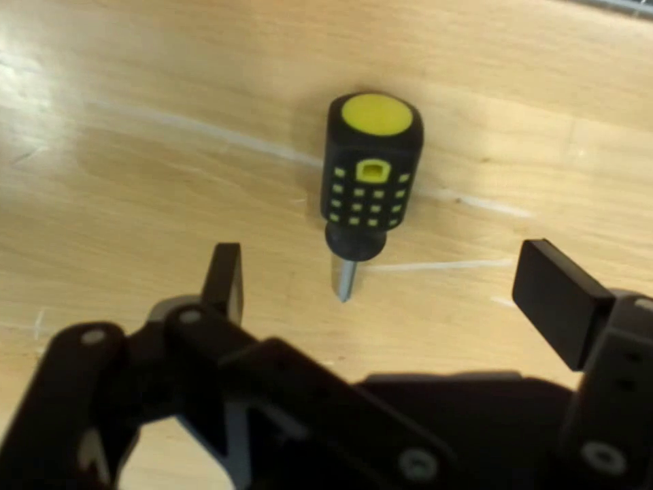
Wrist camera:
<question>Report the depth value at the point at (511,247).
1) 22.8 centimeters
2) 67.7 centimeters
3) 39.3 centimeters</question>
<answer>1)</answer>
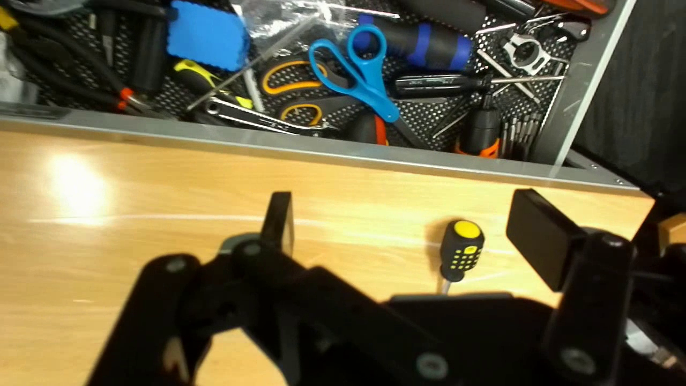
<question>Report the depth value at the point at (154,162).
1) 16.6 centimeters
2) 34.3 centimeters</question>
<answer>2)</answer>
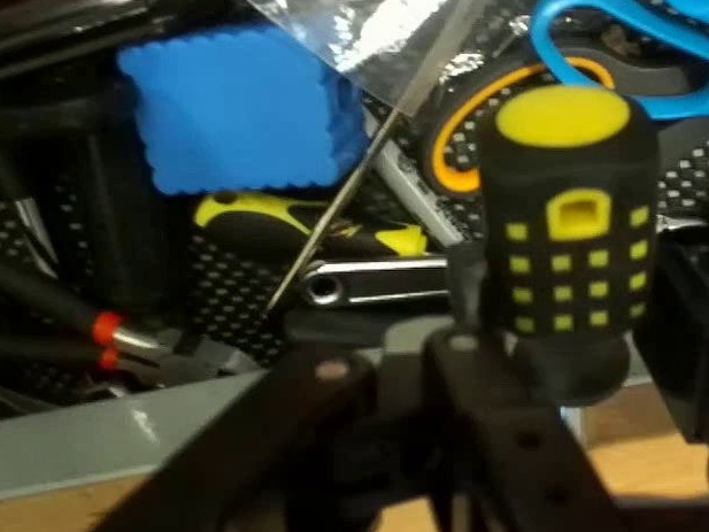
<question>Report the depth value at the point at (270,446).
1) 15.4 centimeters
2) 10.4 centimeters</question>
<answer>2)</answer>
